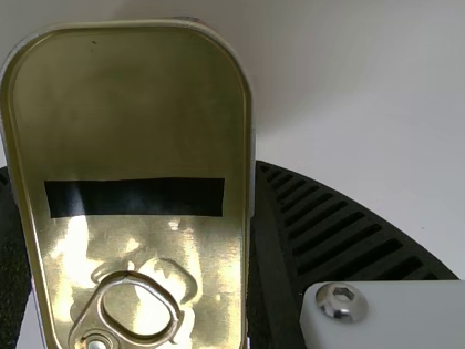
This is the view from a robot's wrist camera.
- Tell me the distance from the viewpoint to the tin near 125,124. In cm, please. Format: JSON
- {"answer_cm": 9.4}
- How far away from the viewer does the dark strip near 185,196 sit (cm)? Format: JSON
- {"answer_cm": 9.8}
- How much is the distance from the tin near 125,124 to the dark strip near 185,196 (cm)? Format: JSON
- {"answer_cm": 2.1}
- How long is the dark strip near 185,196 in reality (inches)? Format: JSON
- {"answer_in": 1.6}
